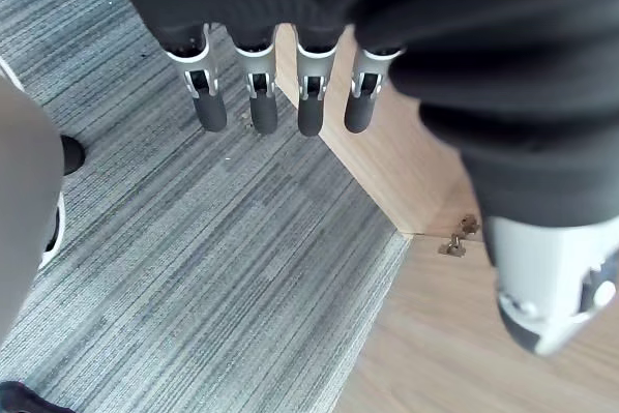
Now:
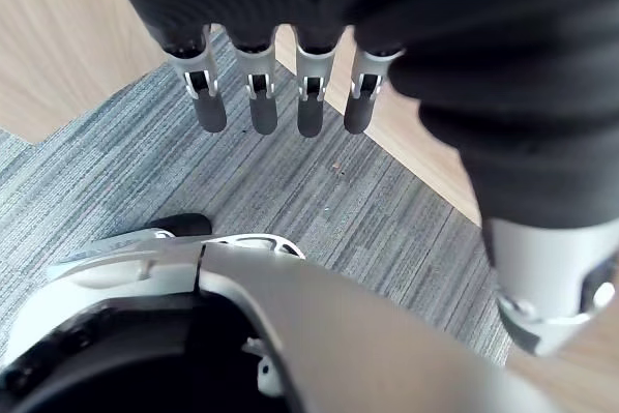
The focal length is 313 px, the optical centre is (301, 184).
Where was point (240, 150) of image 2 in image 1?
[136, 76]
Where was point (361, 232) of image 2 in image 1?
[261, 188]
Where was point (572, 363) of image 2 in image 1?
[426, 322]
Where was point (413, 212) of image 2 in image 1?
[316, 177]
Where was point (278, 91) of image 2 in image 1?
hidden
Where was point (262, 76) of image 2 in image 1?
on the gripper
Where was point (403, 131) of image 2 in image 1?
hidden
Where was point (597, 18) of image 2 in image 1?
on the gripper
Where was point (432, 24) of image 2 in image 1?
on the gripper
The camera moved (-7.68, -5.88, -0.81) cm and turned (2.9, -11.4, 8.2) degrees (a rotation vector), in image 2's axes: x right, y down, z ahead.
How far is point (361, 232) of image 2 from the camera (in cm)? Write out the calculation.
Same point in image 1: (261, 188)
Lens distortion: small
Without the rotation = (261, 188) rotated by (-2.9, 11.4, -8.2) degrees = (325, 205)
Shift in x = 325 - 361 = -36 px
Pixels from centre = 325 - 301 = 24 px
Depth = (focal length × move right - pixels from centre × move ahead) / shift = (313 × (-7.68) - 24 × (-0.81)) / (-36) = (-2403.84 - (-19.44)) / (-36) = -2384.4 / (-36) = 66.2 cm
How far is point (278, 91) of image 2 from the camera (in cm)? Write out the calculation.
Same point in image 1: hidden, so can't triangulate
Depth ≈ 65.7 cm
